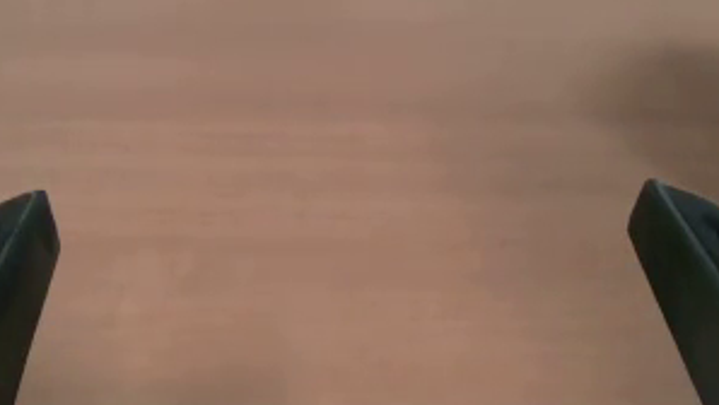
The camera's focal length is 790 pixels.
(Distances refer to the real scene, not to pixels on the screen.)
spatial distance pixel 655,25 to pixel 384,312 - 15.7 inches
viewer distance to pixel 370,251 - 17.7 inches
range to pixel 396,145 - 20.8 inches
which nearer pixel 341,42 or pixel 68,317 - pixel 68,317
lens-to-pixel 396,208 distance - 18.9 inches
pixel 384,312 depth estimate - 16.4 inches
